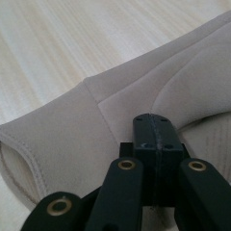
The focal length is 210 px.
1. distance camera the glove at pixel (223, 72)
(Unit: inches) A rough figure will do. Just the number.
5
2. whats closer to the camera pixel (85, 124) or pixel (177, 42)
pixel (85, 124)
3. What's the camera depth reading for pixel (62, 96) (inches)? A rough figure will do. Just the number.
5
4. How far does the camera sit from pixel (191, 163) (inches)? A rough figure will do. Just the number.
3
